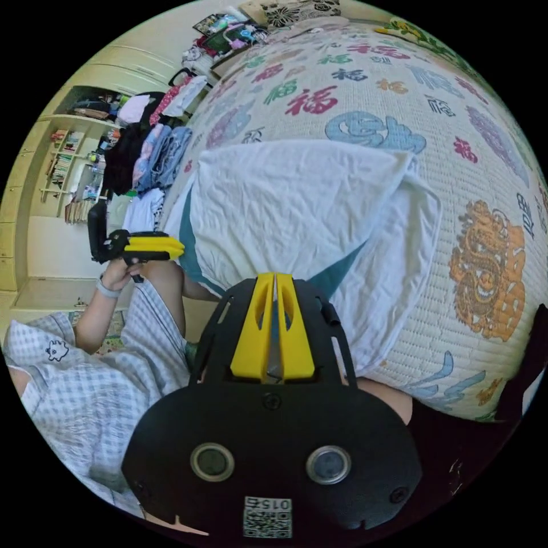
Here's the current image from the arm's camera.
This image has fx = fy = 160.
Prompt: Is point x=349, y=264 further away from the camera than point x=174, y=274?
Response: Nope

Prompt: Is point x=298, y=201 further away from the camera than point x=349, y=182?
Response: Yep

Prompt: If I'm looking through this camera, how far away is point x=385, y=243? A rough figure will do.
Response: Point x=385, y=243 sits about 136mm away.

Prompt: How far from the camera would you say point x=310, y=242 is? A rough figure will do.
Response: 170mm.

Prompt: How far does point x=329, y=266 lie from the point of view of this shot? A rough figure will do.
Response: That's 164mm.

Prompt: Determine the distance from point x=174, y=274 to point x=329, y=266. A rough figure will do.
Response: Just about 437mm.

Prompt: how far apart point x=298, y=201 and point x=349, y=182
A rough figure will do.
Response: Somewhere around 62mm.

